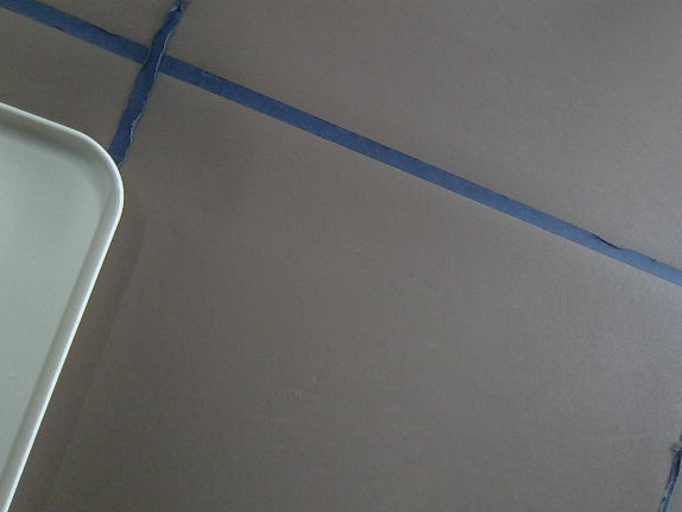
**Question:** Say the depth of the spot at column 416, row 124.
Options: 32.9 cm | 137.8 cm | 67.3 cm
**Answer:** 32.9 cm

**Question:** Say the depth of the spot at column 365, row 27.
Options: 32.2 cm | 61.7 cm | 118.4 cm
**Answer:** 32.2 cm

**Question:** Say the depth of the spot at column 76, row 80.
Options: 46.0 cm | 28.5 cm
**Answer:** 28.5 cm

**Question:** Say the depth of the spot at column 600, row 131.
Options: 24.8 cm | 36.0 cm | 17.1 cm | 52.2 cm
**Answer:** 36.0 cm

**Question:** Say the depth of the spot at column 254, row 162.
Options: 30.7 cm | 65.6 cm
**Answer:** 30.7 cm

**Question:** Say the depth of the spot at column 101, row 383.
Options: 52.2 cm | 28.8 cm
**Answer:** 28.8 cm

